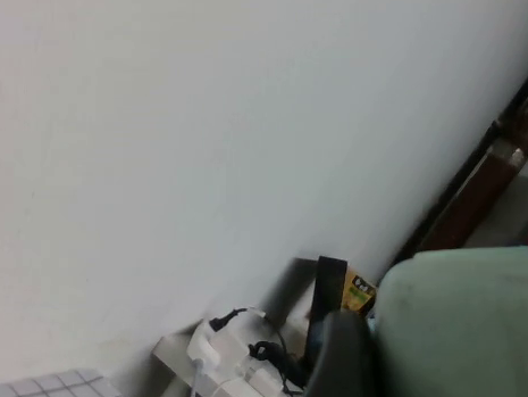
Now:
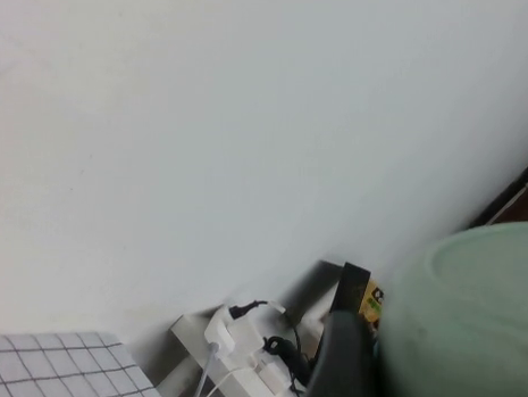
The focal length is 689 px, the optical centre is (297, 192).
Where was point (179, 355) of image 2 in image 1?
[166, 378]
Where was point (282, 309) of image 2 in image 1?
[262, 314]
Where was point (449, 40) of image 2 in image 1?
[383, 23]
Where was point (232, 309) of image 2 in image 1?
[212, 322]
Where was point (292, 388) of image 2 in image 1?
[285, 390]
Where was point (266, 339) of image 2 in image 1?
[251, 346]
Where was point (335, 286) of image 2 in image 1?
[313, 281]
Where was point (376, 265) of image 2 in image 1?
[351, 254]
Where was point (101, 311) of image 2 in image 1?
[76, 348]
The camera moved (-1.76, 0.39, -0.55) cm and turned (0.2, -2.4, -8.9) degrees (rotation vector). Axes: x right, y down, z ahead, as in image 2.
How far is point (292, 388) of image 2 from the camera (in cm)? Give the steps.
Match in image 1: (285, 390)
Lens distortion: small
Without the rotation = (285, 390) rotated by (-0.2, 2.4, 8.9) degrees = (283, 390)
Parallax in x = 283 - 292 = -9 px, too small to triangulate
Depth by eye ~ 140.0 cm
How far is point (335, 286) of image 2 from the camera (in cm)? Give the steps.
Match in image 1: (313, 281)
Lens distortion: small
Without the rotation = (313, 281) rotated by (-0.2, 2.4, 8.9) degrees = (328, 287)
Parallax in x = 328 - 335 = -7 px, too small to triangulate
Depth by eye ~ 191.0 cm
